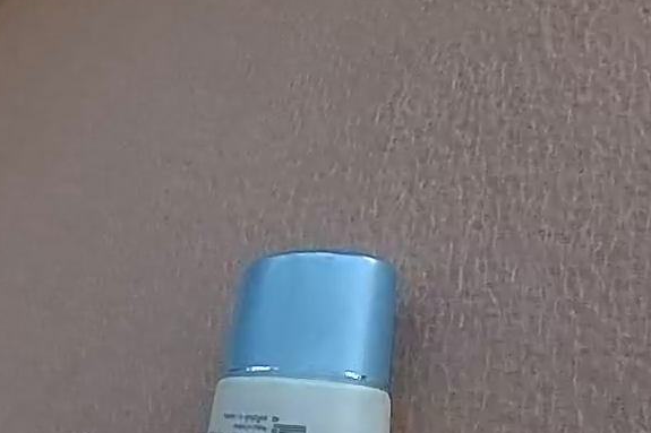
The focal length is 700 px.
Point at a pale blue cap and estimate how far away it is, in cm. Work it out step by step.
Location: (314, 313)
Opposite edges: (307, 378), (317, 251)
Size in pixels = sqrt((317 - 307)^2 + (378 - 251)^2) = 127 px
Physical size ≈ 2.8 cm
Distance = focal length * physical size / size in pixels = 700 * 2.8 / 127 = 15.4 cm
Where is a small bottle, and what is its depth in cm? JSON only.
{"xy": [301, 410], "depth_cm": 14.0}
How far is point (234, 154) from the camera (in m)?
0.216
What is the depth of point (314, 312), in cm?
14.8
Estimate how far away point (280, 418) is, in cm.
14.0
